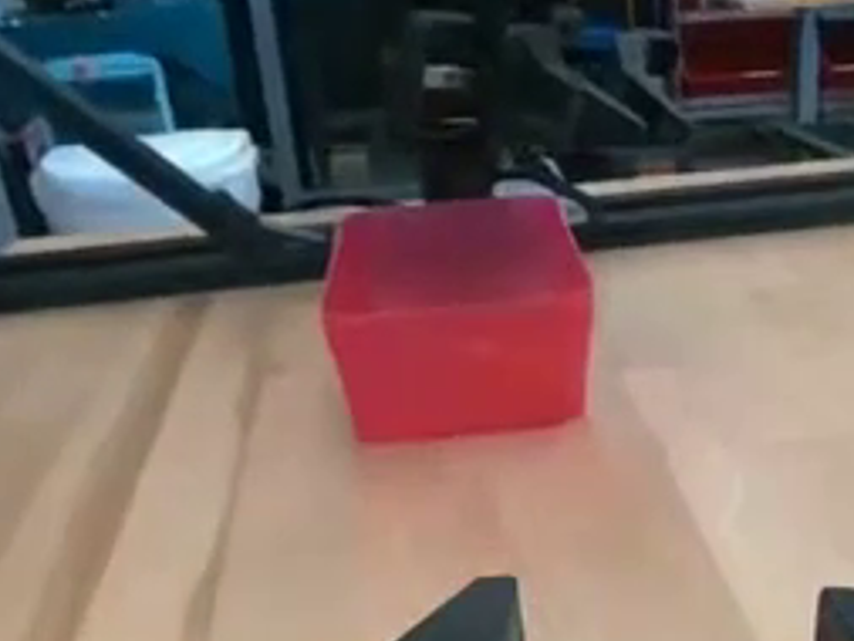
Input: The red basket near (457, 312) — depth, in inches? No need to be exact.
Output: 19 inches or so.
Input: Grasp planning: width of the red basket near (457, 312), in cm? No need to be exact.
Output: About 12 centimeters.
